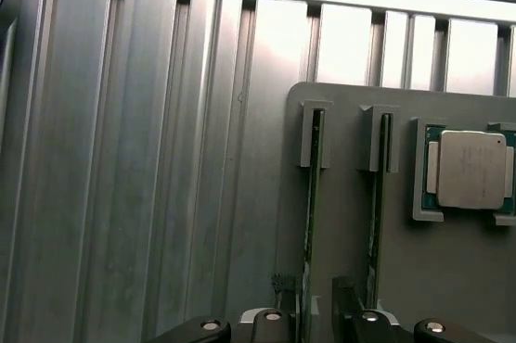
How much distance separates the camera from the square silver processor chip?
200 mm

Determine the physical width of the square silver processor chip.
38 mm

